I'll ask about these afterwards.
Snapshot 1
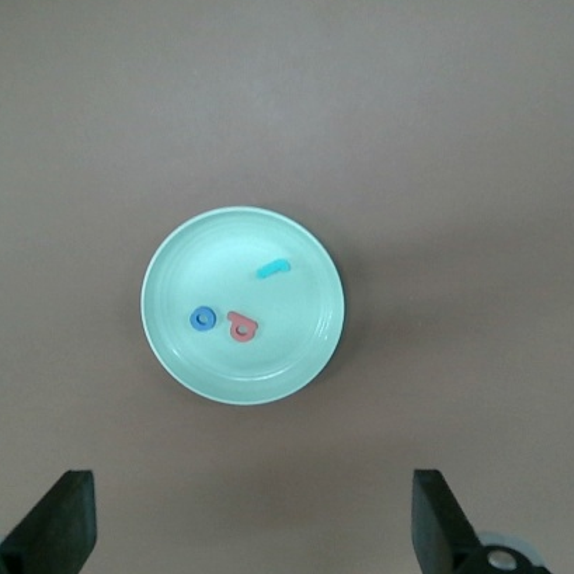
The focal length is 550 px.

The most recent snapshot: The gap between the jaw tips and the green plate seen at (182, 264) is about 0.396 m.
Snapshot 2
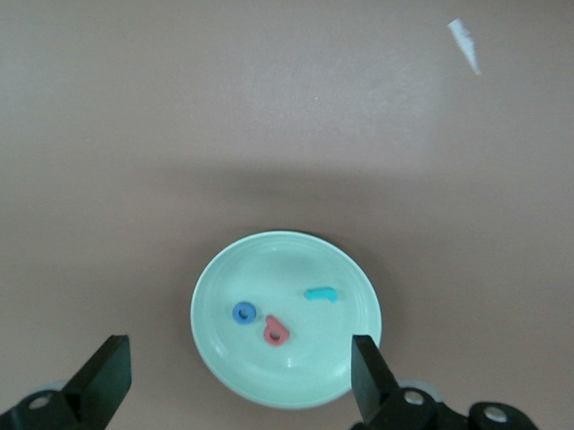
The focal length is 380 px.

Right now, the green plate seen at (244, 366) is 0.290 m from the gripper tips.
